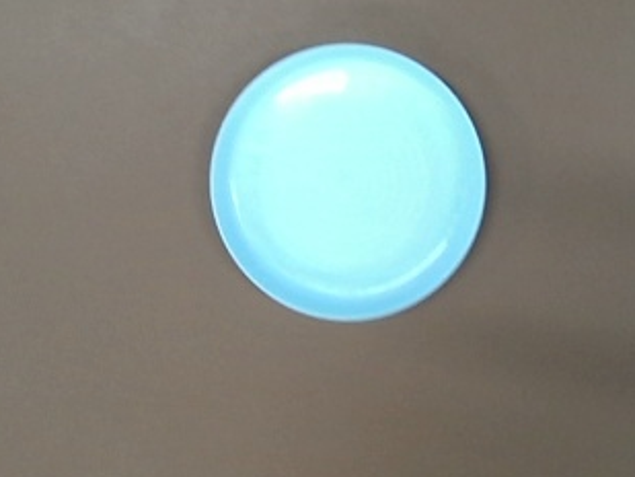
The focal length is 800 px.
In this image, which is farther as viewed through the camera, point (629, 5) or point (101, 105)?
point (101, 105)

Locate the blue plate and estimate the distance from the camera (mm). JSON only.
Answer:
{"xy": [348, 184], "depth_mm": 550}

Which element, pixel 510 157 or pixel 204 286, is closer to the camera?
pixel 510 157

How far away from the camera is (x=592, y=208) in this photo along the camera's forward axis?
0.54 meters

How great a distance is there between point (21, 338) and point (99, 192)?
134mm

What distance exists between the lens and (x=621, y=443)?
0.56 m

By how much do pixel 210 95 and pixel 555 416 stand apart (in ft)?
1.09

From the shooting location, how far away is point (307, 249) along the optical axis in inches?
22.13

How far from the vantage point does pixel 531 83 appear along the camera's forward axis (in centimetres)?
53.1

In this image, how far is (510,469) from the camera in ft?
1.89

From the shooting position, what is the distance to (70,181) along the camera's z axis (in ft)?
1.91

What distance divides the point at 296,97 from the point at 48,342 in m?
0.27

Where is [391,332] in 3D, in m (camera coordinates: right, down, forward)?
(0.052, 0.067, 0.570)

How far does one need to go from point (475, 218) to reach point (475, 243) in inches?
0.92

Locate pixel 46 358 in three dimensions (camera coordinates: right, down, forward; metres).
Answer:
(-0.211, 0.093, 0.608)

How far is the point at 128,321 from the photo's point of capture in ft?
1.95

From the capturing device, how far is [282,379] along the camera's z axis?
0.59 m

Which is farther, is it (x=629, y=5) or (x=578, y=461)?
(x=578, y=461)
